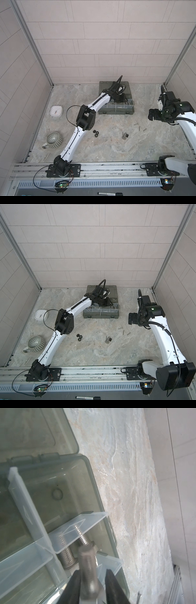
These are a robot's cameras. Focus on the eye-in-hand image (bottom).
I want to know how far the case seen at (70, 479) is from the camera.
15.6cm.
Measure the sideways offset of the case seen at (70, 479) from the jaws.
Left 3.0cm.
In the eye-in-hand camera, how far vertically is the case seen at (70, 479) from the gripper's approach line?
Up 5.6cm.
